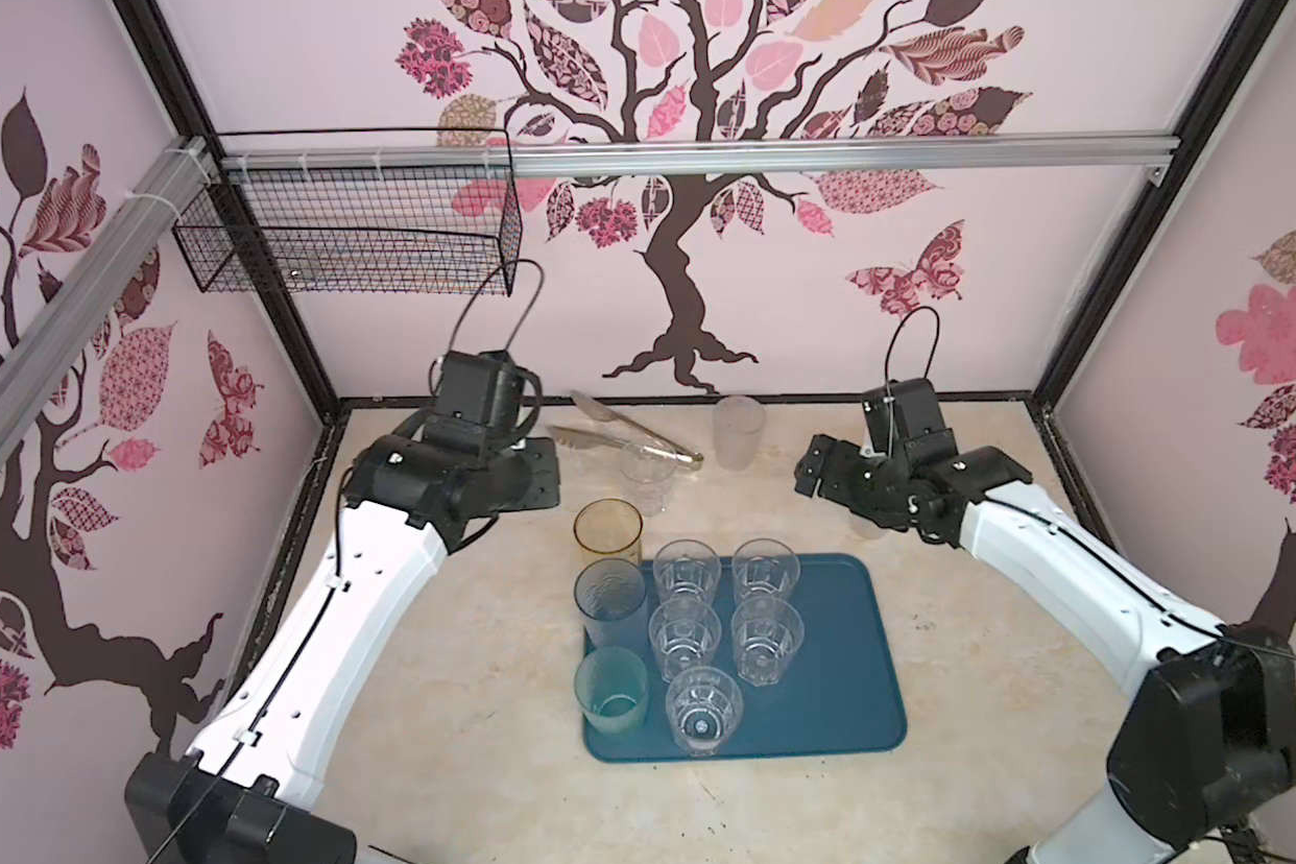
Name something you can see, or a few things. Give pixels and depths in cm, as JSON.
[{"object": "clear glass", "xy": [648, 476], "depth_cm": 112.4}, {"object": "clear glass back tall", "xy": [739, 421], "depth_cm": 111.2}, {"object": "green plastic cup", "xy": [610, 681], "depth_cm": 86.6}, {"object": "grey blue plastic cup", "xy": [609, 593], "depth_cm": 92.0}, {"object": "clear glass near pink", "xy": [685, 570], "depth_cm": 97.8}, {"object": "clear tumbler glass", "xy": [762, 630], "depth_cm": 94.9}]
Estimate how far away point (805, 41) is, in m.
0.85
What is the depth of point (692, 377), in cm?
124.4
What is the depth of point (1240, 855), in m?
0.82
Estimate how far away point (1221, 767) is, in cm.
45.3
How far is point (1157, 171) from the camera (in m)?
0.96
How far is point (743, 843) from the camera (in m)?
0.82
